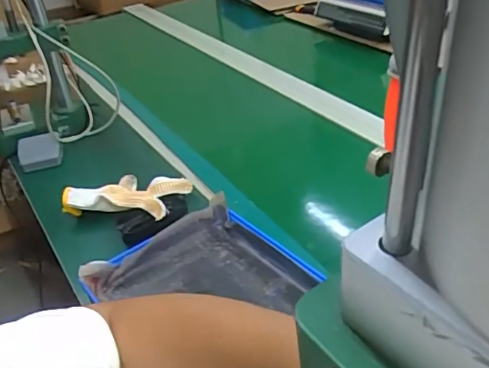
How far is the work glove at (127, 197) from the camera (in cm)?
81.6
